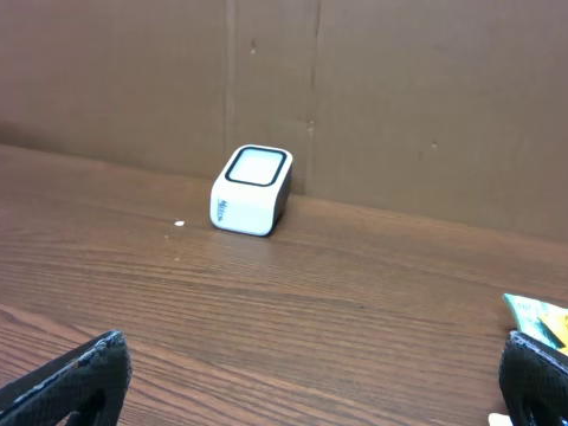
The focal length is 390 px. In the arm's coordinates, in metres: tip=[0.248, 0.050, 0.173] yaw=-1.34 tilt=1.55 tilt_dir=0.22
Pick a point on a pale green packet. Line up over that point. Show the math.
Pale green packet: at (527, 308)
Where the gripper would land: below the picture
Gap right in the picture ≈ 0.215 m
Gap up in the picture ≈ 0.215 m
Picture right, in the arm's axes = (cos(yaw), sin(yaw)) = (cos(-1.34), sin(-1.34)) = (0.229, -0.973)
Picture up, in the arm's axes = (-sin(yaw), cos(yaw)) = (0.973, 0.229)
Move = gap right × picture right + gap up × picture up = 0.215 × (0.229, -0.973) + 0.215 × (0.973, 0.229) = (0.258, -0.160) m
New position = tip + move = (0.248, 0.050) + (0.258, -0.160) = (0.506, -0.110) m
Length of the move = √(0.258² + (-0.160)²) = 0.304 m
Already lined up (within 0.02 m)? 0.304 ≥ 0.02, so no
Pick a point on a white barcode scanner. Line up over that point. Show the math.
White barcode scanner: at (251, 185)
Where the gripper would land: below the picture
Gap right in the picture ≈ -0.073 m
Gap up in the picture ≈ 0.412 m
Picture right, in the arm's axes = (cos(yaw), sin(yaw)) = (cos(-1.34), sin(-1.34)) = (0.229, -0.973)
Picture up, in the arm's axes = (-sin(yaw), cos(yaw)) = (0.973, 0.229)
Move = gap right × picture right + gap up × picture up = -0.073 × (0.229, -0.973) + 0.412 × (0.973, 0.229) = (0.384, 0.165) m
New position = tip + move = (0.248, 0.050) + (0.384, 0.165) = (0.632, 0.215) m
Length of the move = √(0.384² + 0.165²) = 0.418 m
Already lined up (within 0.02 m)? 0.418 ≥ 0.02, so no
